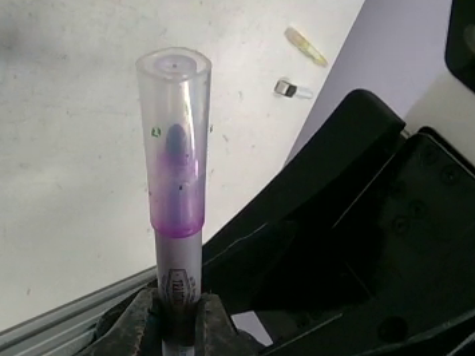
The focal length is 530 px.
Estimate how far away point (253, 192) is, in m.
0.686
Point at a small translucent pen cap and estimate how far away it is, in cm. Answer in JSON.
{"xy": [174, 75], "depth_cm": 9.4}
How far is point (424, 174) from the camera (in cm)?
17.0
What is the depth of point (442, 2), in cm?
64.1
